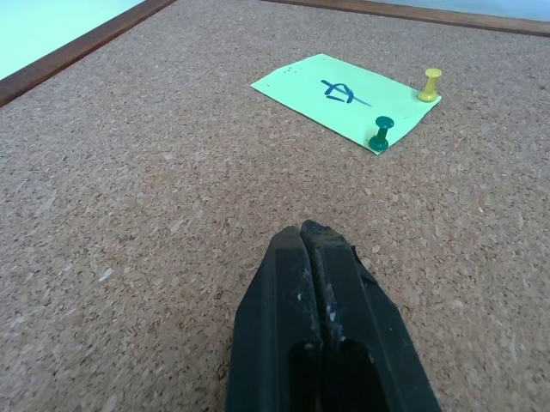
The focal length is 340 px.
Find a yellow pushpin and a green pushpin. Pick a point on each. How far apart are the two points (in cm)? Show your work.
Yellow pushpin: at (430, 83), depth ~ 15.1 cm
Green pushpin: at (379, 138), depth ~ 13.5 cm
Difference in the image plane ~ 4.0 cm
Depth difference = 15.1 - 13.5 = 1.6 cm
Total distance = sqrt(difference in the image plane**2 + depth difference**2) = sqrt(4.0**2 + 1.6**2) = 4.3 cm
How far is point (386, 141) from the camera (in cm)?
13.6
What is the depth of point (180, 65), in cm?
18.4
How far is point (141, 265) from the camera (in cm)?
10.3
